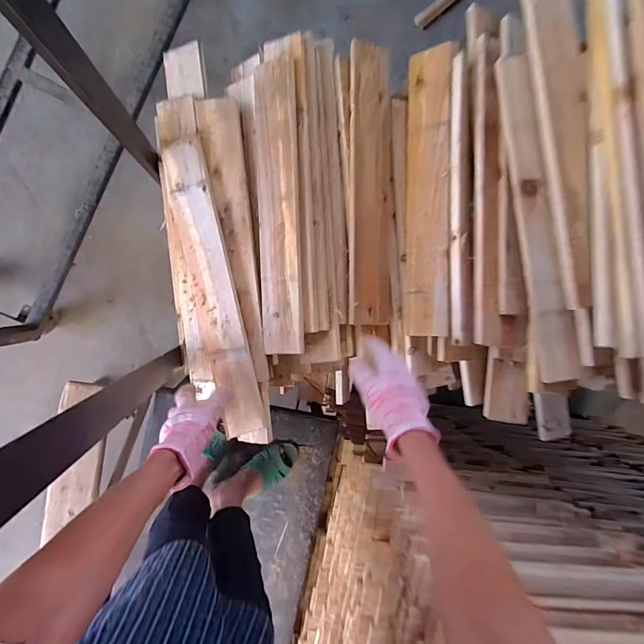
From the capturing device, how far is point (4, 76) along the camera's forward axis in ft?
4.265

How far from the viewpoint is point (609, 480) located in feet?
3.765

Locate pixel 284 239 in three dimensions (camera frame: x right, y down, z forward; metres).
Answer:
(-0.062, -0.135, 0.642)

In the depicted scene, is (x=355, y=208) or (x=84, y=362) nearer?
(x=355, y=208)

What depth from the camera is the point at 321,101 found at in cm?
65.1

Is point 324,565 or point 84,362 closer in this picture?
point 324,565

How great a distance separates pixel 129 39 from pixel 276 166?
54.86 inches

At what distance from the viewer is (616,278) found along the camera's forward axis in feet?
1.698

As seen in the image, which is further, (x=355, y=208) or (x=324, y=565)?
(x=324, y=565)

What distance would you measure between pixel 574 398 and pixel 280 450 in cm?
174.5

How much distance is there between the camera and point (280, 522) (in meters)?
1.050

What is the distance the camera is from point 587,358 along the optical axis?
557mm

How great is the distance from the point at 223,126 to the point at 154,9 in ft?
4.535

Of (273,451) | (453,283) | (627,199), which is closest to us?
(627,199)

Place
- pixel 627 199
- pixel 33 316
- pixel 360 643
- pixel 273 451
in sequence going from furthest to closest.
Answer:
pixel 33 316, pixel 273 451, pixel 360 643, pixel 627 199

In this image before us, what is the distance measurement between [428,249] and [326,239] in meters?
0.178

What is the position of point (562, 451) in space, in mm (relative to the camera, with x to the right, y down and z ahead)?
(794, 427, 1289)

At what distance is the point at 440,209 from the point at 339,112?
23.6 cm

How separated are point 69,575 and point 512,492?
86.5 centimetres

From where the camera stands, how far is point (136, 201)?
59.50 inches

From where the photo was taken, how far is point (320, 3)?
162.5 cm

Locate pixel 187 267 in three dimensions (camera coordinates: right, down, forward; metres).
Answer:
(-0.231, -0.094, 0.671)

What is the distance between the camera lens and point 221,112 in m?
0.657
